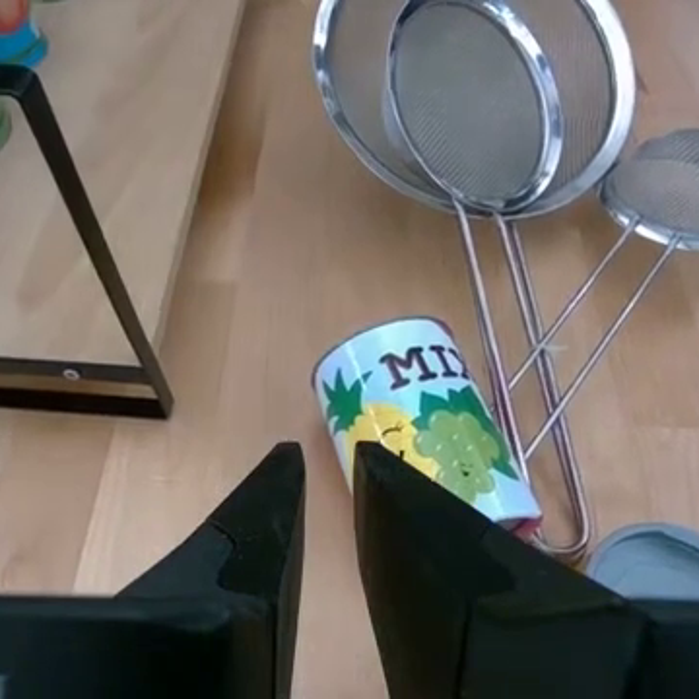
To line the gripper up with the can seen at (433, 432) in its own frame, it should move 1.9 inches right and 1.8 inches down.
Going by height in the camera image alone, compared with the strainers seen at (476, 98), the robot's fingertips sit lower.
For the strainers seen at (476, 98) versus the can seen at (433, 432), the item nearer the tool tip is the can.
